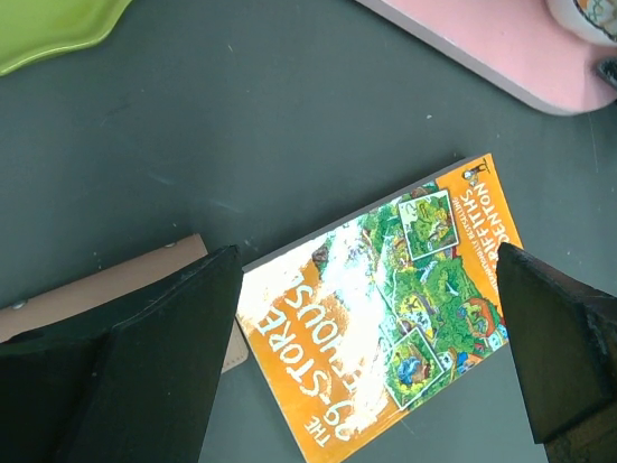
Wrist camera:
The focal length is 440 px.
**How far ahead of the fingertips, along the approach axis, is the book at pixel column 372, row 312? In cm, please.**
4.0

**How far does the book at pixel column 372, row 312 sit to either side of the jaws? In cm, please. Positive means left.**
-0.4

